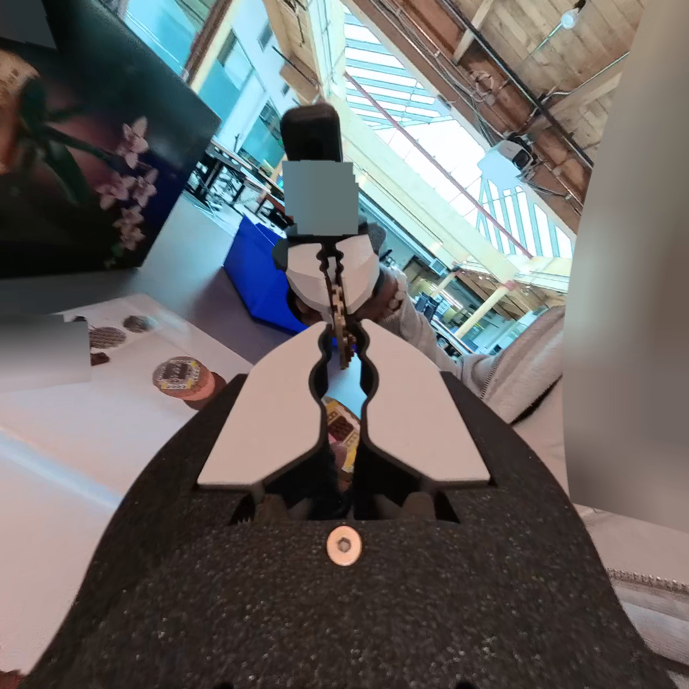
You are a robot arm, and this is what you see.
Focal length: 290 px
Please tell me the depth of the spot at pixel (452, 87) as seen from the camera. A rough figure will do. Spell it out.

three hundred fifty-three centimetres

Work out which of the counter near (54, 466) and the spot at pixel (299, 362) is closer to the camera.

the spot at pixel (299, 362)

camera to the spot at pixel (157, 367) distance pls
A rough figure will do. Spell it out.

twenty-four centimetres

ok so the spot at pixel (100, 116) and the spot at pixel (33, 119), which one is further away from the camera in this shot

the spot at pixel (100, 116)

distance camera the spot at pixel (150, 147)
A rough figure will do. Spell it out.

twenty-four centimetres

